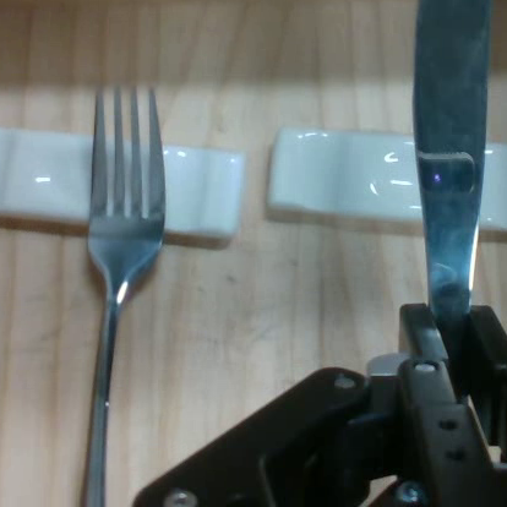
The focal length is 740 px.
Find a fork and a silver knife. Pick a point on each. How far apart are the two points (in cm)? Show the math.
Fork: pixel (124, 236), depth ≈ 27.4 cm
Silver knife: pixel (453, 11), depth ≈ 17.0 cm
Gap in the image plane ≈ 11.7 cm
Depth gap = 27.4 − 17.0 = 10.4 cm
Straight-line distance = √(gap in the image plane² + depth gap²) = √(11.7² + 10.4²) = 15.7 cm
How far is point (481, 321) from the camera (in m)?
0.169
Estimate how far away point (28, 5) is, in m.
0.308
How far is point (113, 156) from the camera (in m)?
0.280
